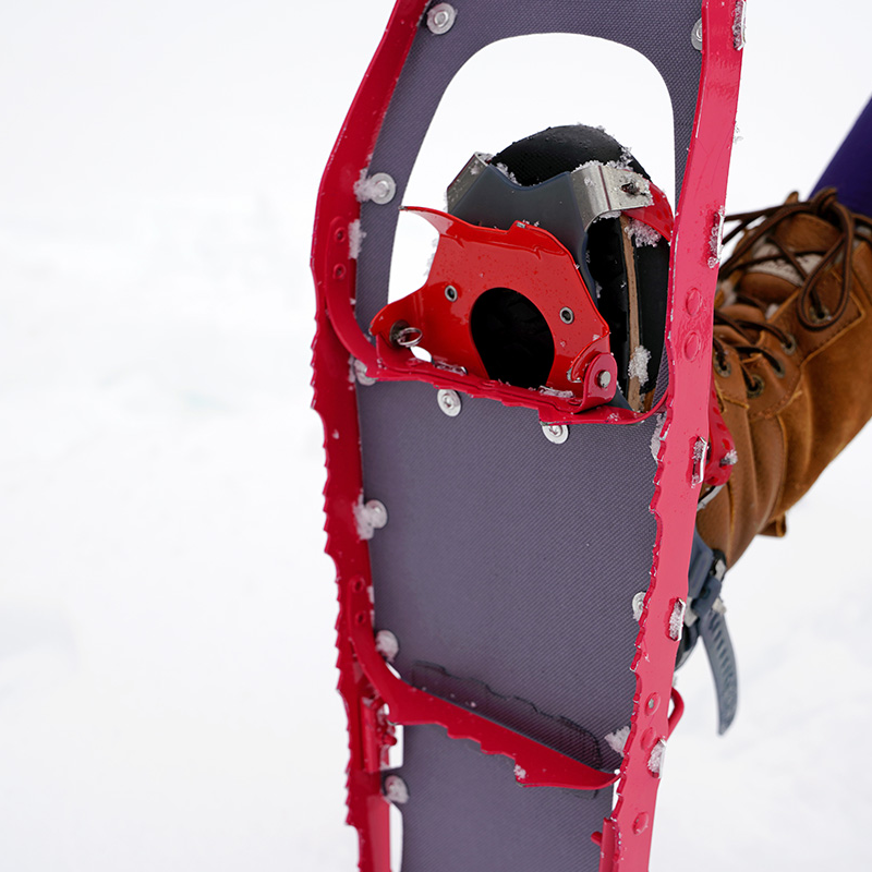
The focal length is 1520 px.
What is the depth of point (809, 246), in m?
0.926
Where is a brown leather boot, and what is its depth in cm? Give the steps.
Pixel: (809, 352)
Edges: (728, 561), (859, 216)
Span in the image = √((859 - 728)² + (561 - 216)²) = 369 px
Real span ≈ 22.3 cm
Distance = focal length · real span / span in the image = 1520 · 22.3 / 369 = 91.9 cm
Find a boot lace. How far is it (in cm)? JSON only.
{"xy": [810, 277], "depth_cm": 90.9}
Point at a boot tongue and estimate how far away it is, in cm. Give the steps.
Pixel: (780, 268)
Edges: (748, 295), (823, 221)
Span in the image = √((823 - 748)² + (295 - 221)²) = 105 px
Real span ≈ 6.5 cm
Distance = focal length · real span / span in the image = 1520 · 6.5 / 105 = 94.1 cm
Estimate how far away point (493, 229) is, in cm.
69.8
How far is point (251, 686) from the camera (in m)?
1.006
